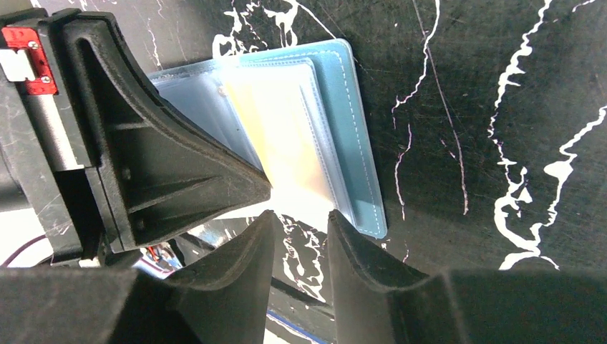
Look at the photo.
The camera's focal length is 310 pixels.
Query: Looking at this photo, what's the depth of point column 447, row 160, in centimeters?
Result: 12.4 centimeters
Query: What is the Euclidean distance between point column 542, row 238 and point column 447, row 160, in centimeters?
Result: 4.8 centimeters
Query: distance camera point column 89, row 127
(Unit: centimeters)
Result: 11.6 centimeters
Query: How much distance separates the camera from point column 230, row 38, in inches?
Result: 5.8 inches
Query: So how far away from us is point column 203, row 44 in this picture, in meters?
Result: 0.159 meters
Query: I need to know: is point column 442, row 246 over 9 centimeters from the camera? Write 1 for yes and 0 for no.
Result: 1
